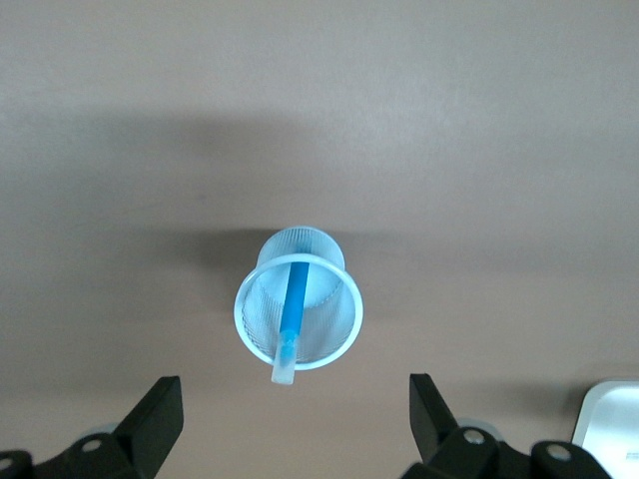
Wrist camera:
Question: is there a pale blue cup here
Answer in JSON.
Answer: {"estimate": true}

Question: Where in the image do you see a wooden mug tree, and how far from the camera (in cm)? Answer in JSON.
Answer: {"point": null, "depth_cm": null}

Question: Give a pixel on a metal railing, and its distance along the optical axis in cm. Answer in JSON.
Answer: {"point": null, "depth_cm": null}

